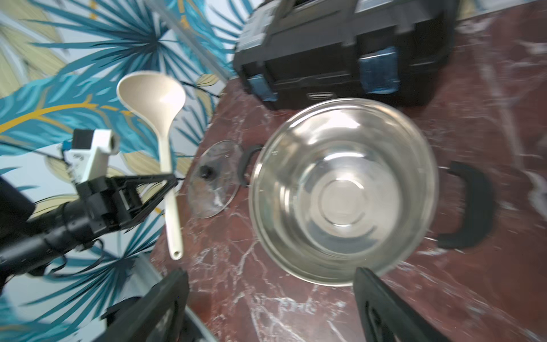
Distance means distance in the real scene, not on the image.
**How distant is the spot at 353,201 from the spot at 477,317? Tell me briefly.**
~19.1 centimeters

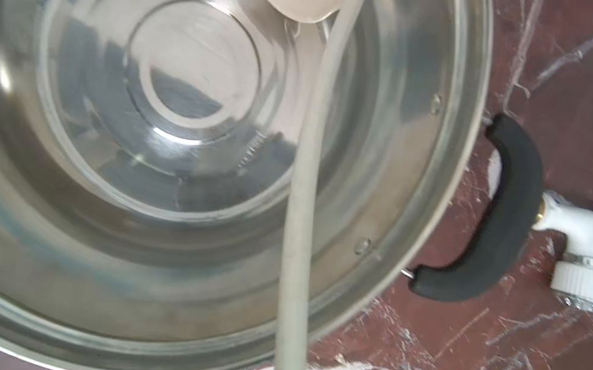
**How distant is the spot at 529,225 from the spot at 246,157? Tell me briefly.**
~17.2 centimeters

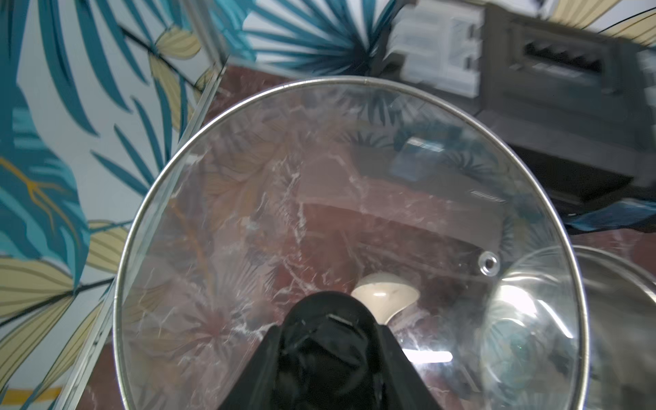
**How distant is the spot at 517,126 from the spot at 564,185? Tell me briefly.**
~10.6 centimeters

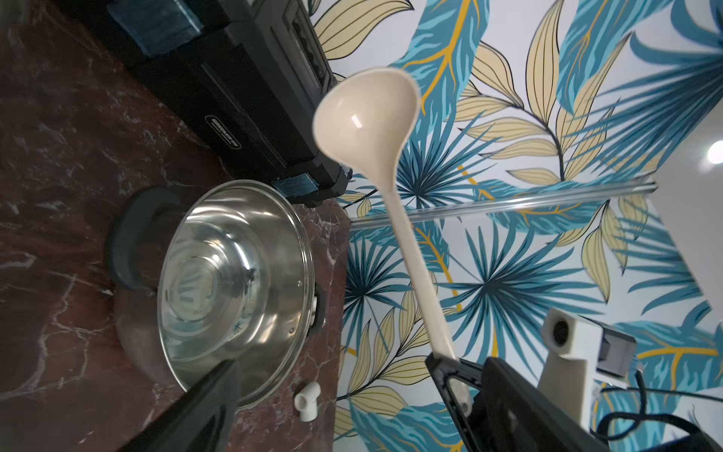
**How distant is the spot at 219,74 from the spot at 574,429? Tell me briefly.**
~38.6 centimeters

